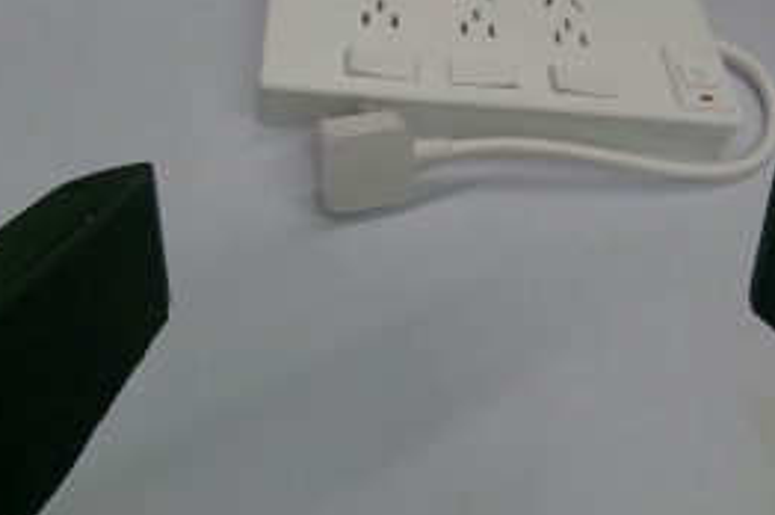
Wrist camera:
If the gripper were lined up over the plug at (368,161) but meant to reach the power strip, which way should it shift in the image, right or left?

right

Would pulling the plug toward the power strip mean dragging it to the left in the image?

no

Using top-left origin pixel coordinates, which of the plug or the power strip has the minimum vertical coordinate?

the power strip

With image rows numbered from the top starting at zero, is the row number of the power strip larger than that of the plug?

no

